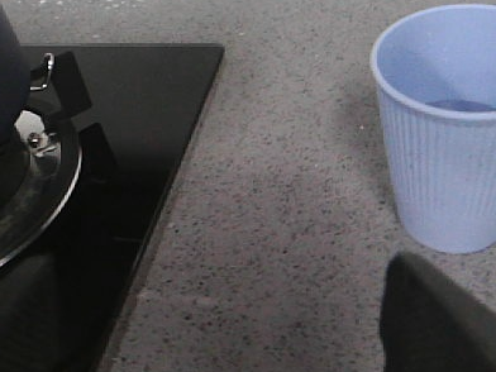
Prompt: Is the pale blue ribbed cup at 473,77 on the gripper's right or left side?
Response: Right

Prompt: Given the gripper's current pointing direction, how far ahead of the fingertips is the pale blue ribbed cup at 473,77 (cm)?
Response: 20.9 cm

